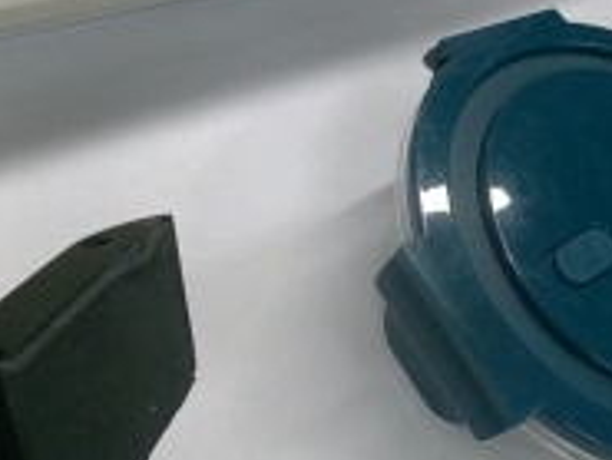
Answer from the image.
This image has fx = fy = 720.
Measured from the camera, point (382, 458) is 21.3 centimetres away.
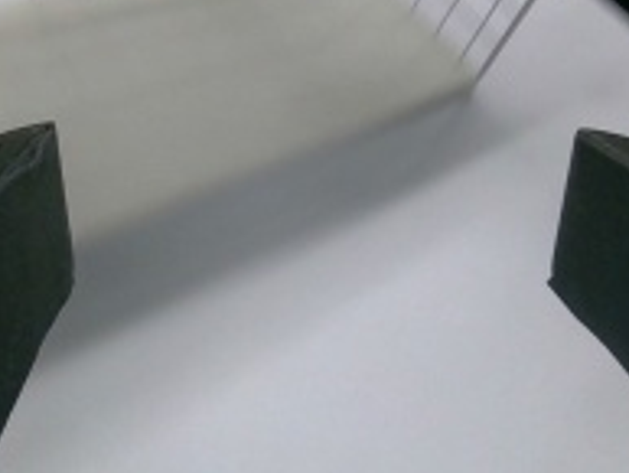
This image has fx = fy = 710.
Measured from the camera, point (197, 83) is 37.5 centimetres away.
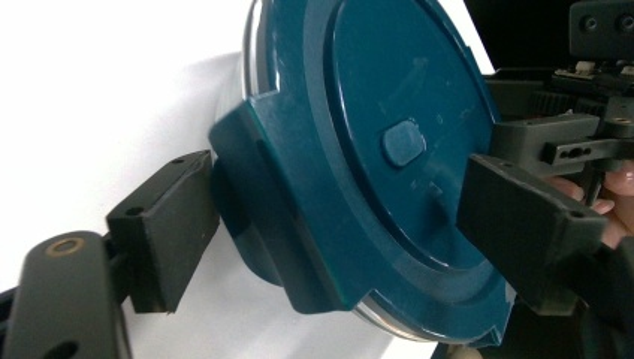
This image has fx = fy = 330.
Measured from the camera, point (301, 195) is 6.6 centimetres away.
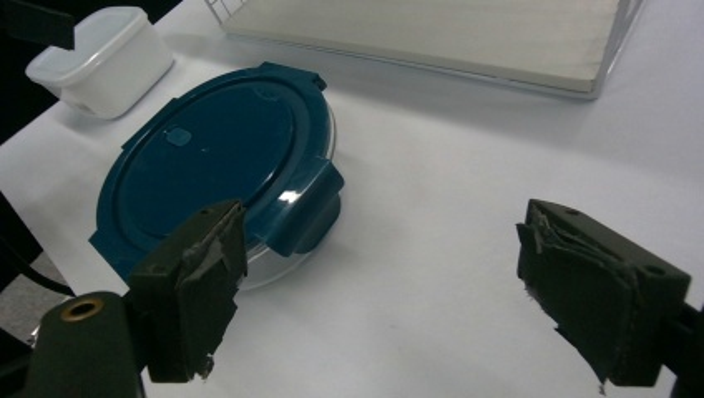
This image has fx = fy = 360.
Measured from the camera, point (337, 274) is 21.6 centimetres away.
